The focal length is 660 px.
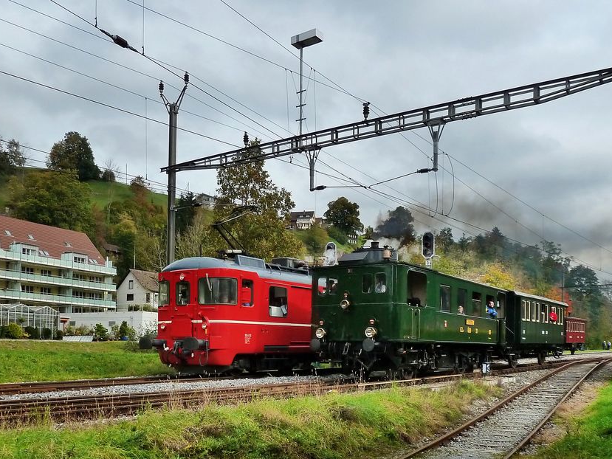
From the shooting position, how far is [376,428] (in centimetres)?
1078

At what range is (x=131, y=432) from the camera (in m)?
8.21

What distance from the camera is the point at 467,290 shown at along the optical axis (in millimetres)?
21771

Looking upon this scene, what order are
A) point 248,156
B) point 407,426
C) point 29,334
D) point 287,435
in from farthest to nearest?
point 29,334, point 248,156, point 407,426, point 287,435

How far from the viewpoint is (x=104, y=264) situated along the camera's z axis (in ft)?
239

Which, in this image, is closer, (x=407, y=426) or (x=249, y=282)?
(x=407, y=426)

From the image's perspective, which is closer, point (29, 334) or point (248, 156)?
point (248, 156)

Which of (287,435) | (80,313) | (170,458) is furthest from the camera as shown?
(80,313)

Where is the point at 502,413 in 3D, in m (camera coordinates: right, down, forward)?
(4.21, 3.94, 14.07)

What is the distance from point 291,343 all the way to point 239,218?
12.1 metres

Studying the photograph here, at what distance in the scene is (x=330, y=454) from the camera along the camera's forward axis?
9.29 metres

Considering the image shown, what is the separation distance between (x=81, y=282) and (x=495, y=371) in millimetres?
53794

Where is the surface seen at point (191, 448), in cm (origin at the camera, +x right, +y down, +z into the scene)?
(-141, 270, 814)

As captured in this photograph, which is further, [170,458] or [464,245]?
[464,245]

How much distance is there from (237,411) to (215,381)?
7.43 m

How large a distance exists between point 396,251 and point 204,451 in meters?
13.1

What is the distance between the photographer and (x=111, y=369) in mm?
21441

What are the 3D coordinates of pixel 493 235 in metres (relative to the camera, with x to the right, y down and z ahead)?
(20.01, 0.67, 70.09)

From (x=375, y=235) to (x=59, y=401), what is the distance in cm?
1639

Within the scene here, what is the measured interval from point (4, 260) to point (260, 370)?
4868 centimetres

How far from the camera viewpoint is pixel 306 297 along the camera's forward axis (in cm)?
2202

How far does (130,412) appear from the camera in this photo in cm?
1113

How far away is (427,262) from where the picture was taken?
23107mm
